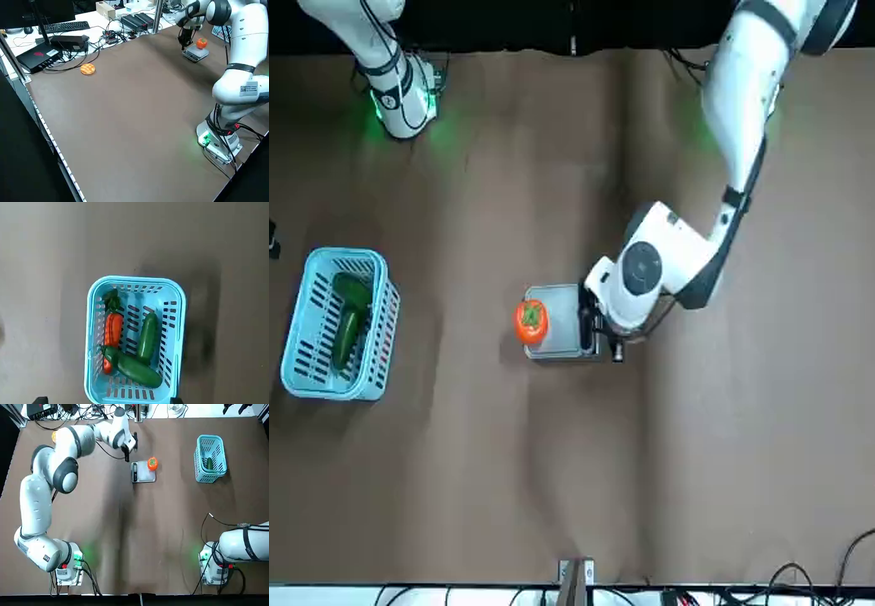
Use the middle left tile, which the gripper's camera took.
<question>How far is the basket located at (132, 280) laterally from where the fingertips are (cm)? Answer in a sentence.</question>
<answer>The arm's lateral step to align the jaws with the basket located at (132, 280) is 2.8 centimetres right.</answer>
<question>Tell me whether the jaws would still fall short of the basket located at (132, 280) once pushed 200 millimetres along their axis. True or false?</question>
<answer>true</answer>
